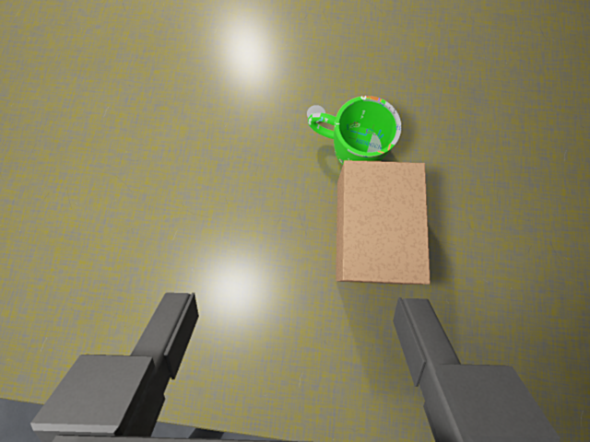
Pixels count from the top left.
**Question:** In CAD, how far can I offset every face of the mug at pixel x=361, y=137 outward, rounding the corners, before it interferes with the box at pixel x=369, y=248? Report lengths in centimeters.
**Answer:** 1.1

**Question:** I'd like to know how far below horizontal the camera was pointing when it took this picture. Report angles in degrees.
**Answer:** 78

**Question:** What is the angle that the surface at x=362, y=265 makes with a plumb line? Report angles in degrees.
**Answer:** 90

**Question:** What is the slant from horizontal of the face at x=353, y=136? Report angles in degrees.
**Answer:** 0

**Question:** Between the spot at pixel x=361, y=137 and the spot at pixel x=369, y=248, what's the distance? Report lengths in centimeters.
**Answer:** 17.1

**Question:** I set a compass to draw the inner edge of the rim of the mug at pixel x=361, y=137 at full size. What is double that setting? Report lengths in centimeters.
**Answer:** 6.7

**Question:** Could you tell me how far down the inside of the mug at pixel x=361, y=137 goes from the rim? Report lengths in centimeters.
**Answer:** 5.6

